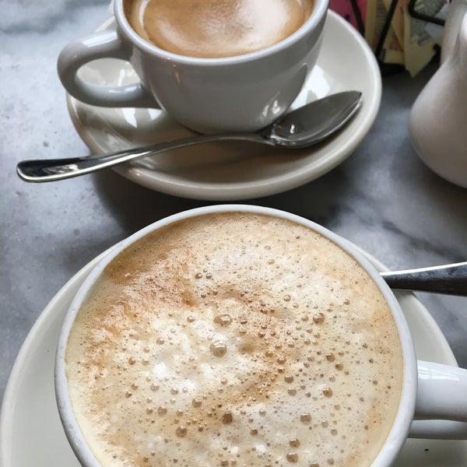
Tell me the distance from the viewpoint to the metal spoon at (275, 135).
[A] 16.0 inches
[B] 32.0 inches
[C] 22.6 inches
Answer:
A
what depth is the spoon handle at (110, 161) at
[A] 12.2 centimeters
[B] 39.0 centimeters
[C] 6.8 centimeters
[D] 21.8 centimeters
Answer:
B
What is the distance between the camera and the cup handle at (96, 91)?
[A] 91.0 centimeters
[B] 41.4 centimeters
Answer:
B
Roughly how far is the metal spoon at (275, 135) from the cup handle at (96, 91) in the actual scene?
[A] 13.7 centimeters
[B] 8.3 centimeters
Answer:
B
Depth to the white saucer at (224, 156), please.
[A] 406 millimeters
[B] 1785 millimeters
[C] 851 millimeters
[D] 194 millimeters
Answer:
A
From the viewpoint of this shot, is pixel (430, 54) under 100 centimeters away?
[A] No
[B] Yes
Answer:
B
